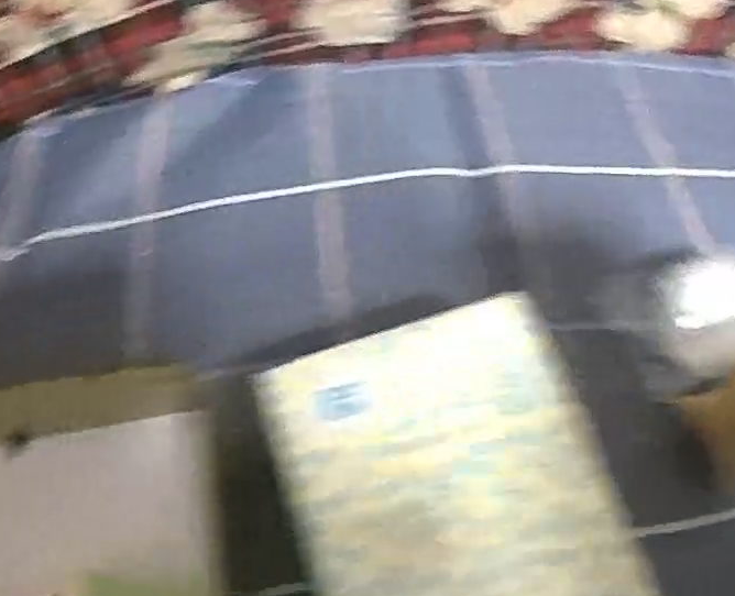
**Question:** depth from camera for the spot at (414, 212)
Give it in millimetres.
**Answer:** It's roughly 315 millimetres from the lens.

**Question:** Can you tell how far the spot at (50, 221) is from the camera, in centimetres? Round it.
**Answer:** 33 centimetres or so.

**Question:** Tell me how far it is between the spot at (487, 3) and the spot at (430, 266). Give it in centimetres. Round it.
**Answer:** Straight line: 18 centimetres.

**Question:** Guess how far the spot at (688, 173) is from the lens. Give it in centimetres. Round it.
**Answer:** The depth is 33 centimetres.

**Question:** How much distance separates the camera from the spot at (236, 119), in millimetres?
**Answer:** About 355 millimetres from the camera.

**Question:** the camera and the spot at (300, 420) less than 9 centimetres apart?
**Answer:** No.

